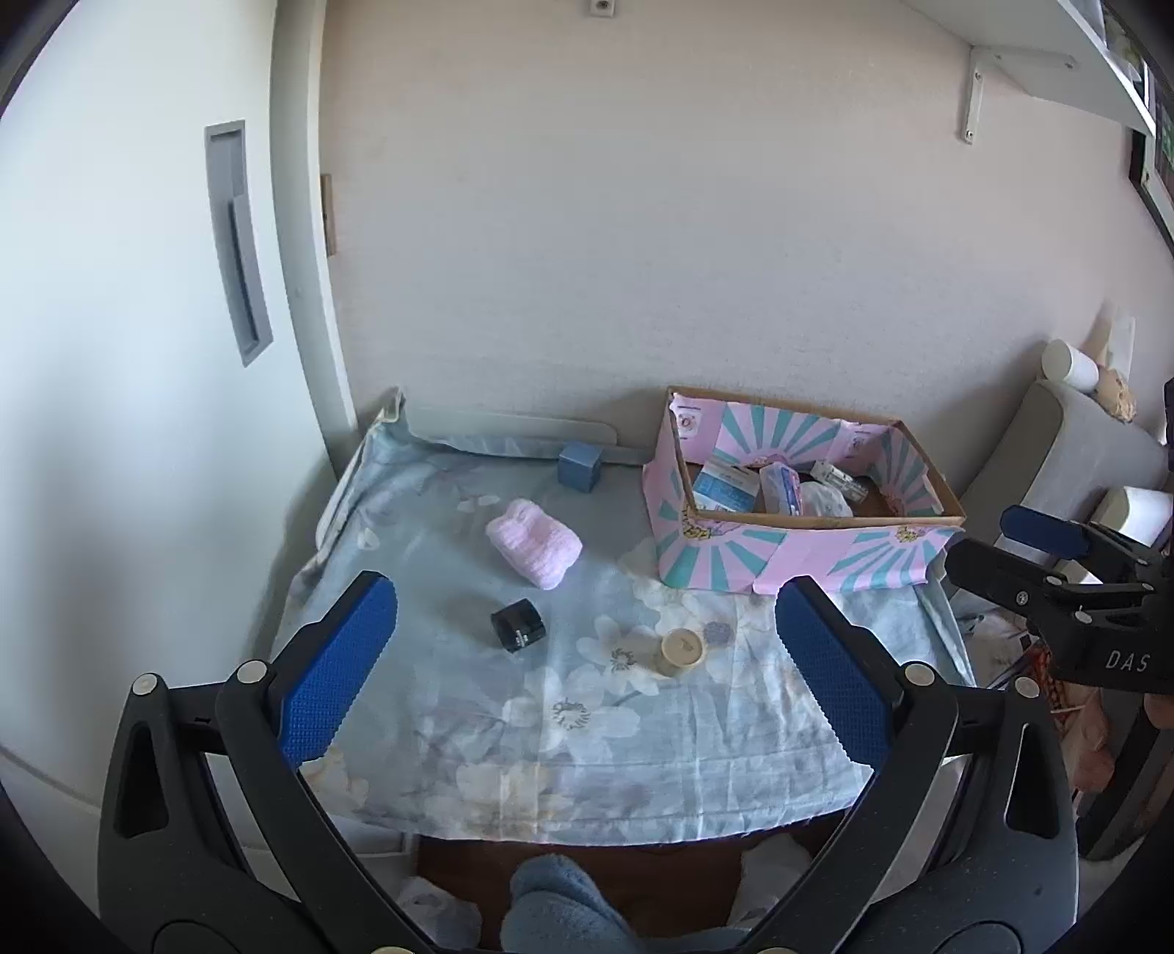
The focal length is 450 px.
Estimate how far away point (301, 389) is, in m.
0.408
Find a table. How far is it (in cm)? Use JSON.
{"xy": [514, 756], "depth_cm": 28.5}
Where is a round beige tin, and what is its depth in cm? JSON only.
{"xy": [683, 650], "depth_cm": 34.4}
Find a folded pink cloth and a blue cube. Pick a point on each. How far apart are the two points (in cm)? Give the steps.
Folded pink cloth: at (534, 542), depth ≈ 38.6 cm
Blue cube: at (580, 465), depth ≈ 47.9 cm
Gap across the image ≈ 7.8 cm
Depth gap = 47.9 - 38.6 = 9.3 cm
Distance = sqrt(gap across the image^2 + depth gap^2) = sqrt(7.8^2 + 9.3^2) = 12.1 cm
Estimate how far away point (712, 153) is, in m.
0.319
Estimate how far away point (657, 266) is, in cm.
39.2
